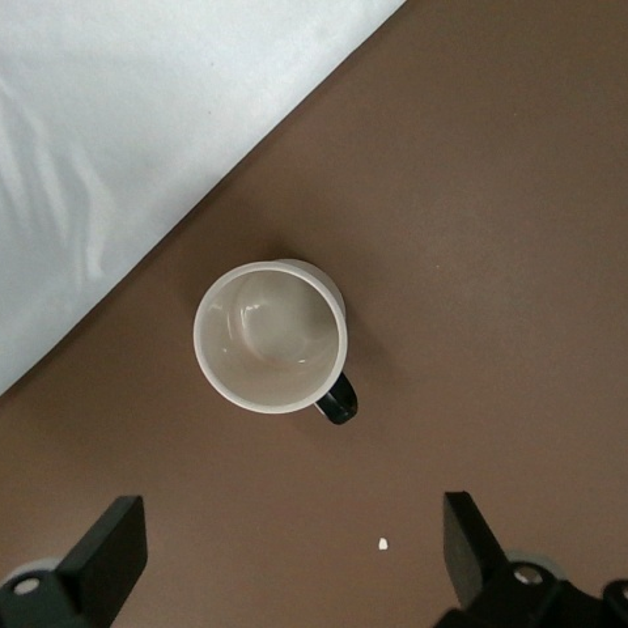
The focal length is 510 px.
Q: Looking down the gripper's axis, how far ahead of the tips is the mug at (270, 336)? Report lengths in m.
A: about 0.239 metres
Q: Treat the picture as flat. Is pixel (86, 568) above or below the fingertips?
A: below
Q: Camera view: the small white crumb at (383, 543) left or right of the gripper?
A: right
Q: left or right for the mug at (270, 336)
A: left
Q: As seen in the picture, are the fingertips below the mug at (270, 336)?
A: yes
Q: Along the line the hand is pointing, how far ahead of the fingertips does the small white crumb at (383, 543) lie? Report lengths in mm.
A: about 243 millimetres
